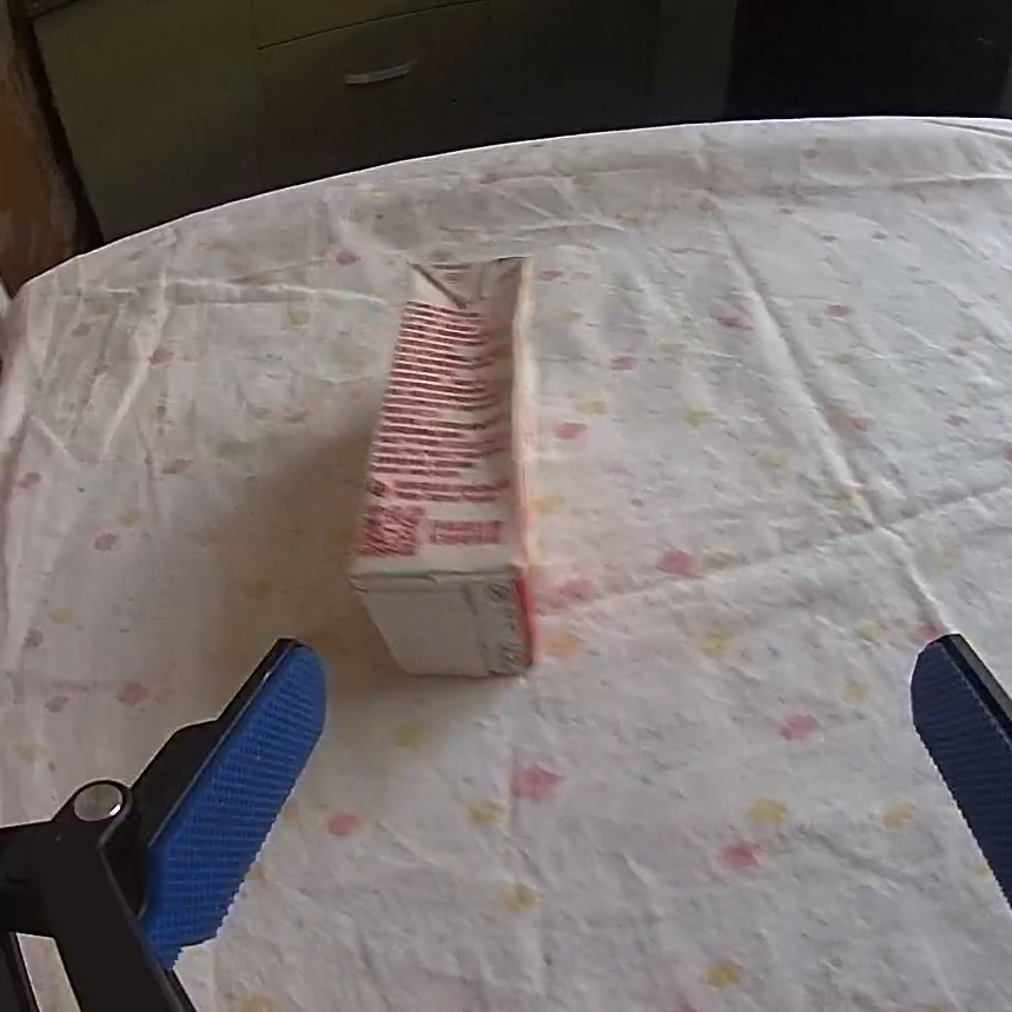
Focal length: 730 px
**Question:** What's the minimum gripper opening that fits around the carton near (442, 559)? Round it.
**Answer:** I'd put it at 4 cm.

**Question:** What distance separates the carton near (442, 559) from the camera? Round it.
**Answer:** Estimated at 15 cm.

